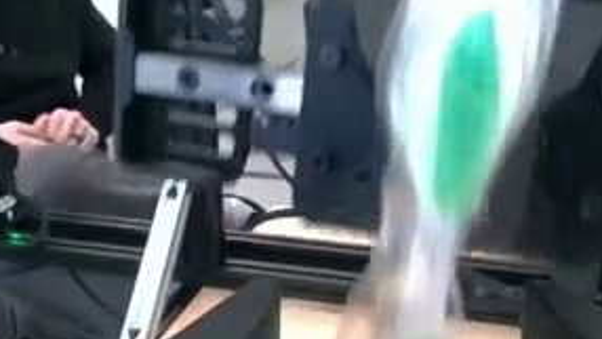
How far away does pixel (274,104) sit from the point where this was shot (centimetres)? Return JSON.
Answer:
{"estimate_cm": 17.6}
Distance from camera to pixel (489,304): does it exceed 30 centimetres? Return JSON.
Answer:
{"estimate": true}
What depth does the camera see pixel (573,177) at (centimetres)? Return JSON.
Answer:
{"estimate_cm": 14.5}
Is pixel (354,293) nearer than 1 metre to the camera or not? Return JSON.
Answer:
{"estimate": true}
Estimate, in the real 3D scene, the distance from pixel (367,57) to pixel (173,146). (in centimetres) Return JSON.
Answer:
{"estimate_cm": 6.9}
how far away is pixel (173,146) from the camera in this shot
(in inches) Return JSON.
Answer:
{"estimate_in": 7.5}
